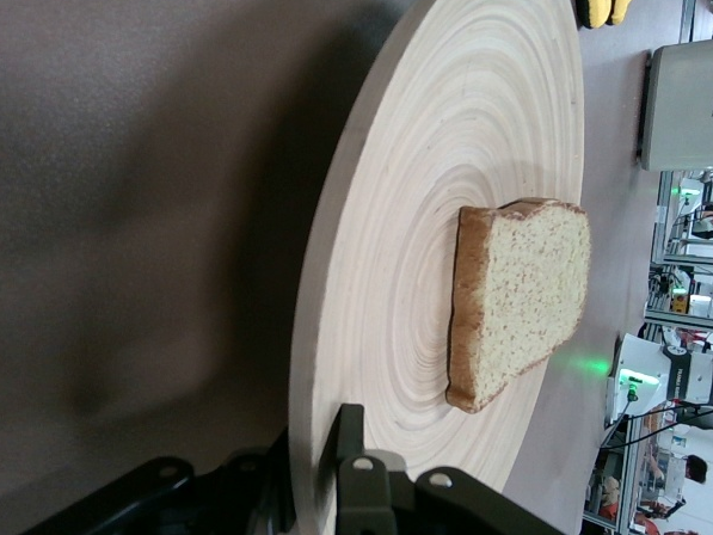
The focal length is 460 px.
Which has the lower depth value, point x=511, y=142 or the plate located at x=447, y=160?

The plate located at x=447, y=160.

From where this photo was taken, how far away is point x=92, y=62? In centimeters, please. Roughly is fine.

11 centimeters.

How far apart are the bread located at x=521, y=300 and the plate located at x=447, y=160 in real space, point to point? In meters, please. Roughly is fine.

0.11 meters.

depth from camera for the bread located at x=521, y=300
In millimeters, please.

269 millimeters.

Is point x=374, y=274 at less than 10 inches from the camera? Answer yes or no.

Yes.

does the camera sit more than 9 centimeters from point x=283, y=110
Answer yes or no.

Yes.

